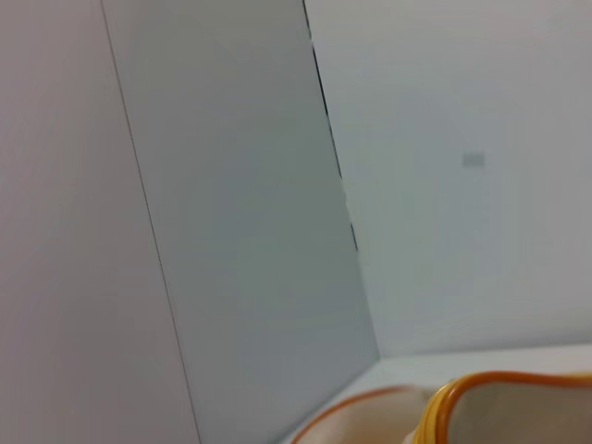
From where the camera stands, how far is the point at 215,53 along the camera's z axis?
27.45 inches

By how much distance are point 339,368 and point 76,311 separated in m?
0.46

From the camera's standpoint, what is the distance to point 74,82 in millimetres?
507

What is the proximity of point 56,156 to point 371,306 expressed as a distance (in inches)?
24.02

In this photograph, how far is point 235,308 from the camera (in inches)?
25.81

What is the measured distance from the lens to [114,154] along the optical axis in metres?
0.53

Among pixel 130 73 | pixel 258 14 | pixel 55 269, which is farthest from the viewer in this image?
pixel 258 14

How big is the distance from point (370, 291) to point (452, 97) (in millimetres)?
338

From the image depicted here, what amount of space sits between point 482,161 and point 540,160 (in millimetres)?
78

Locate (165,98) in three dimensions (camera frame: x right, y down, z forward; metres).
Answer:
(-0.134, -0.135, 0.607)

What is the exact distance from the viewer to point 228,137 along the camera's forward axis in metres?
0.70

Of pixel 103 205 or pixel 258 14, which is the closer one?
pixel 103 205

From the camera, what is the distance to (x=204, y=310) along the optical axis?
61.2cm

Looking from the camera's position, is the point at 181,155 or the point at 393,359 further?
the point at 393,359

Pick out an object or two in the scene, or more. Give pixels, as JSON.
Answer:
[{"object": "bag", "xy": [481, 406]}]

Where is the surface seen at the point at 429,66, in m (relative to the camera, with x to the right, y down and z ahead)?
(0.212, -0.240, 0.860)

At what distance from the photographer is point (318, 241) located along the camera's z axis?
84.6 cm

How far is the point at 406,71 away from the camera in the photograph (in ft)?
2.88
